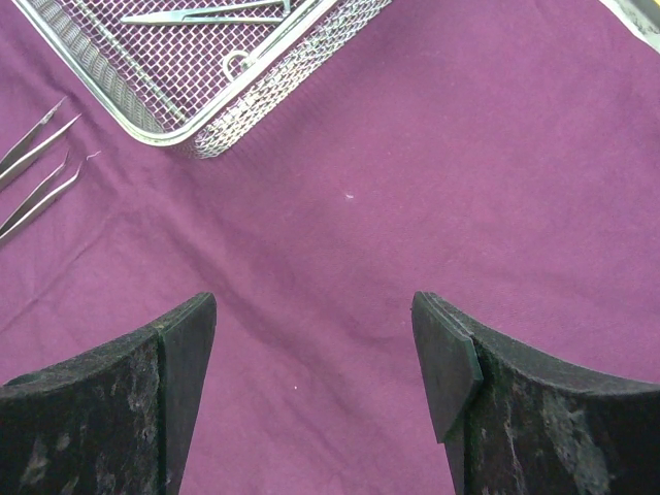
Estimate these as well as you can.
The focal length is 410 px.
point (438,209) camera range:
10.4 in.
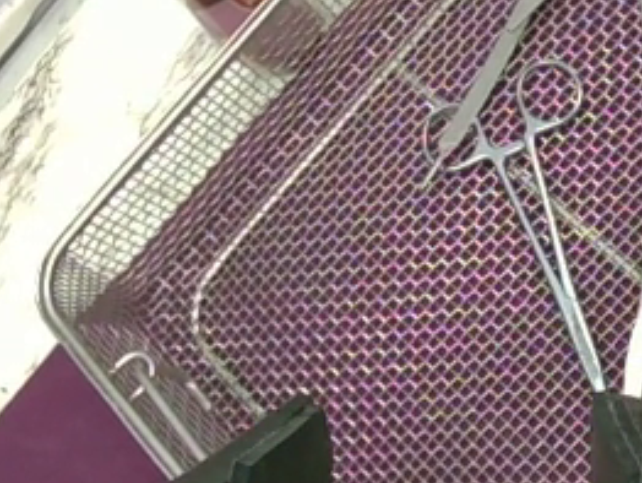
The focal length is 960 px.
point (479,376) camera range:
15.2 in.
